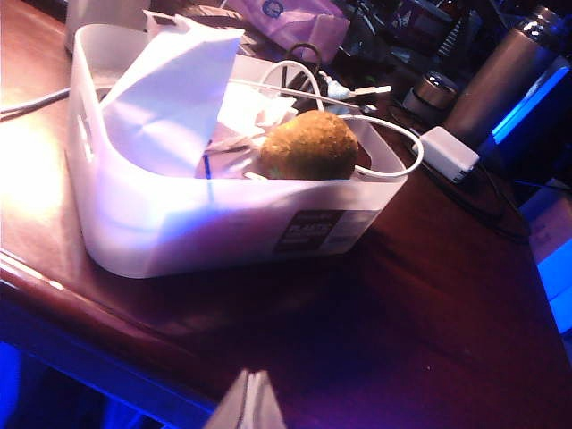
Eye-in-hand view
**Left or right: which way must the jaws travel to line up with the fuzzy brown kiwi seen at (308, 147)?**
Right

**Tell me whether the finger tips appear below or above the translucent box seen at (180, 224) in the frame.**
Below

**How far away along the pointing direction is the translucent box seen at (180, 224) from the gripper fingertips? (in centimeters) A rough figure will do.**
About 13 cm

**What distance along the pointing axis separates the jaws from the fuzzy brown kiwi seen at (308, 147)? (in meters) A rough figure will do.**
About 0.18 m

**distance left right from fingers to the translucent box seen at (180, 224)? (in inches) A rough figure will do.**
Left: 2 in

